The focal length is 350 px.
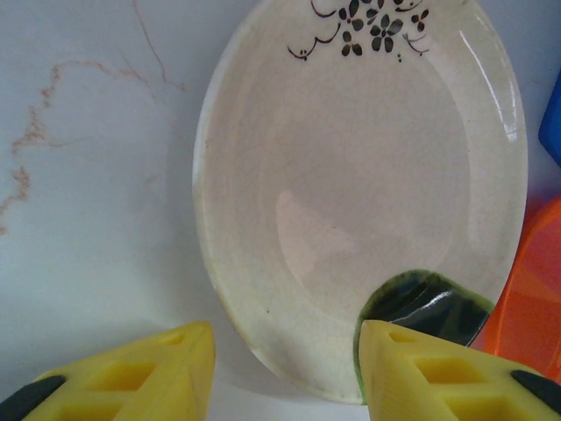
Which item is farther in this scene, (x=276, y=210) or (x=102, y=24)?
(x=276, y=210)

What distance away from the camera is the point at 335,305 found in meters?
0.124

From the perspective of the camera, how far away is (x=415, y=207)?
0.142m

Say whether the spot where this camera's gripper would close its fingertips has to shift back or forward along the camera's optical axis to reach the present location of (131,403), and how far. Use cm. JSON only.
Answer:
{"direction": "back", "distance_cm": 3.8}

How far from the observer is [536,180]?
0.194m

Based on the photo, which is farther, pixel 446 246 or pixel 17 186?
pixel 446 246

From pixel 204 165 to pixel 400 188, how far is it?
0.083 metres

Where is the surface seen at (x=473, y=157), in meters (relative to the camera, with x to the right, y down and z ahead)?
(0.083, -0.023, 0.148)

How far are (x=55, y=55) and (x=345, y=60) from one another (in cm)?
8.3

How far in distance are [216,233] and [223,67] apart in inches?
1.67

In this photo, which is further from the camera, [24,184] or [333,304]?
[333,304]

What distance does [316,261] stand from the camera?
0.119m

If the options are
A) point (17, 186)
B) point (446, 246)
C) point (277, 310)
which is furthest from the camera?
point (446, 246)

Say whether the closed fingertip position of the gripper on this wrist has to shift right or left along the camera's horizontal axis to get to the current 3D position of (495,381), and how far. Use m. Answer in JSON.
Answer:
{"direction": "right", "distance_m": 0.036}

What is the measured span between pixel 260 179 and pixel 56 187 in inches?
2.11

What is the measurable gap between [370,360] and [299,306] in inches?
1.38

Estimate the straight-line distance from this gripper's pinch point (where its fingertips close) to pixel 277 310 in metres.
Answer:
0.015

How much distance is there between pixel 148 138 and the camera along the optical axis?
9.4 centimetres

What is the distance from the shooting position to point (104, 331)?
3.63 inches

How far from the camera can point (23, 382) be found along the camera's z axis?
84mm

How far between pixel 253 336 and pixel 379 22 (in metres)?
0.109

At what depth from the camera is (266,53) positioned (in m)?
0.095

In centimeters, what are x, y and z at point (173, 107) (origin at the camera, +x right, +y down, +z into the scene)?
(-3.0, -2.9, 9.7)

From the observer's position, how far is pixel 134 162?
9.3 cm

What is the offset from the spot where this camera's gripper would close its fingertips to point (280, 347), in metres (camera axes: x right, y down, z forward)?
(-0.002, 0.007, 0.012)

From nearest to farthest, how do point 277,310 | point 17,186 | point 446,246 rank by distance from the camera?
point 17,186
point 277,310
point 446,246

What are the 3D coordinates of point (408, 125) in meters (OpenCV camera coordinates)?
(0.049, -0.033, 0.133)
